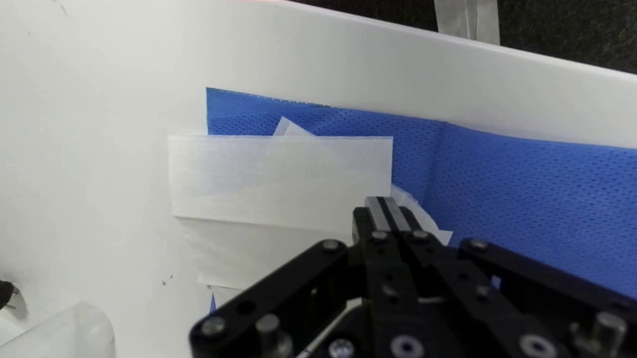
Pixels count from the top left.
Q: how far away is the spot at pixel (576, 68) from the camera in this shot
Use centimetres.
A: 19.7 centimetres
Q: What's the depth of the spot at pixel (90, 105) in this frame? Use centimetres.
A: 34.1 centimetres
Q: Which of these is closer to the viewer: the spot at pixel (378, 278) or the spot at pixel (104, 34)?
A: the spot at pixel (378, 278)
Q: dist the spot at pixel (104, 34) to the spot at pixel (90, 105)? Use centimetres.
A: 7.5 centimetres
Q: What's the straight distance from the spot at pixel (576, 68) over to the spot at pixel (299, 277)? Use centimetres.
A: 20.5 centimetres
